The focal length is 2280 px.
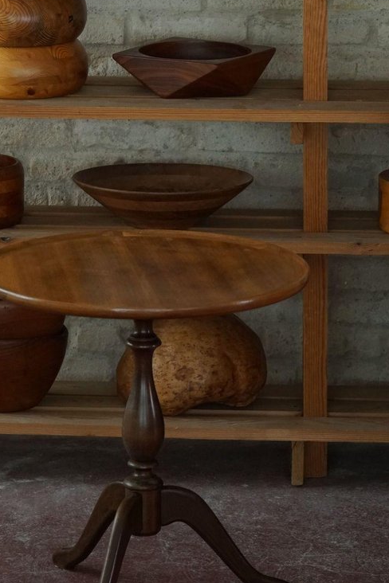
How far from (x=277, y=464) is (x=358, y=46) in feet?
3.44

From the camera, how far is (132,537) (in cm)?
490

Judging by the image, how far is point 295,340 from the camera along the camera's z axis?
589cm

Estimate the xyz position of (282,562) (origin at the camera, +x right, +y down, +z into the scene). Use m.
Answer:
(0.18, 0.56, 4.69)

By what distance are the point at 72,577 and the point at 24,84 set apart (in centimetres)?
114

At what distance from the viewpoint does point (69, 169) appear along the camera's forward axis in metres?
5.79

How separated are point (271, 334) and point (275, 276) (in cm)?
185

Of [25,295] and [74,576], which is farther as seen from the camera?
[74,576]

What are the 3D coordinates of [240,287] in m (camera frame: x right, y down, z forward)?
(0.08, -0.01, 3.93)

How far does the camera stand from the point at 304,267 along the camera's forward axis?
4129 millimetres

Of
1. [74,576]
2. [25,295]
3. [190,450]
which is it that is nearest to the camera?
[25,295]

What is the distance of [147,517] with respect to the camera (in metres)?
4.31

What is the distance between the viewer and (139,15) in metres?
5.63

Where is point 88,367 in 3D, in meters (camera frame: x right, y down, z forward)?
(-0.28, 0.20, 5.90)

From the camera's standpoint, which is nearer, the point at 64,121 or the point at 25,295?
the point at 25,295

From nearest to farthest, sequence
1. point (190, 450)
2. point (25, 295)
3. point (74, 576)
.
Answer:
point (25, 295), point (74, 576), point (190, 450)

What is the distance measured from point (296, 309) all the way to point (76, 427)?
0.86m

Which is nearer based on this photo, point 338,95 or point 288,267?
point 288,267

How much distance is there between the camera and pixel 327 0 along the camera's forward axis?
5.23 meters

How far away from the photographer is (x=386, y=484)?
17.7ft

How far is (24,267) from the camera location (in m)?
4.11

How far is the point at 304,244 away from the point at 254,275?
41.4 inches

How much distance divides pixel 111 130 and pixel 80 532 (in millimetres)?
1254
